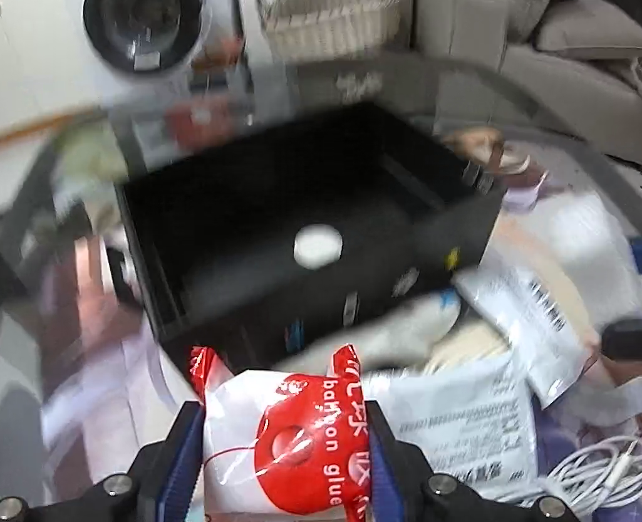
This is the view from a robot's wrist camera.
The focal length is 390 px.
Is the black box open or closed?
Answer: It is open at the top.
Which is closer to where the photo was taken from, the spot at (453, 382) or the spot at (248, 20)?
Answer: The spot at (453, 382)
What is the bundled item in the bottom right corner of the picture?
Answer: A coiled white cable
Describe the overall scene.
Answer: A gripper holds a small printed packet over a cluttered glass table, with a black box and several white packages on it. A washing machine, a woven basket and a grey sofa are in the background.
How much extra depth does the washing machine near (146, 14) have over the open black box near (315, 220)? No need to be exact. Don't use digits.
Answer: Eighty-two centimetres
